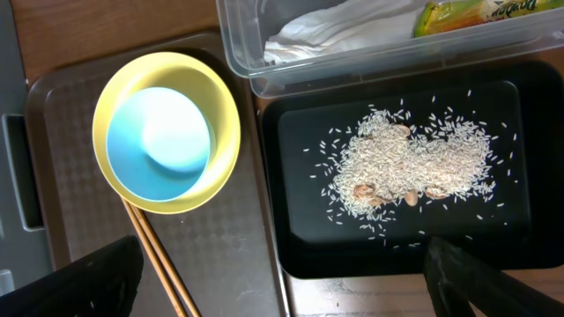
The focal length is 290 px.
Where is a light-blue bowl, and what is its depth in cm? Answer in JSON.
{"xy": [157, 142], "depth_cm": 34.8}
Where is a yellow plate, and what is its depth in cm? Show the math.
Location: (167, 70)
Endpoints: (166, 52), (166, 213)
Size in the image = 213 - 52 = 161 px
Physical size ≈ 18.7 cm
Depth = focal length * physical size / size in the image = 290 * 18.7 / 161 = 33.7 cm
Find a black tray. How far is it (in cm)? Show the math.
Location: (326, 250)
Endpoints: (411, 80), (420, 271)
Size in the image = sqrt((420 - 411)^2 + (271 - 80)^2) = 191 px
Physical size ≈ 19.7 cm
Depth = focal length * physical size / size in the image = 290 * 19.7 / 191 = 29.9 cm
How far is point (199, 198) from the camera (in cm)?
33.3
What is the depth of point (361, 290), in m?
0.324
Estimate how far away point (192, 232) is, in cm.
35.1
